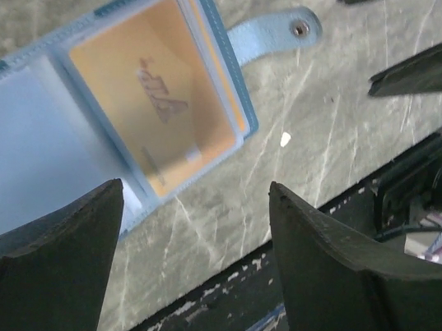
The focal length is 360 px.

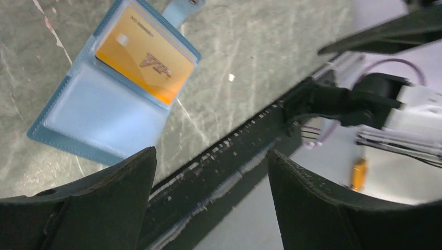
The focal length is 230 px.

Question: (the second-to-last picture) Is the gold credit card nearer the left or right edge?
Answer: left

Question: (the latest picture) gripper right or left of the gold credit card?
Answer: right

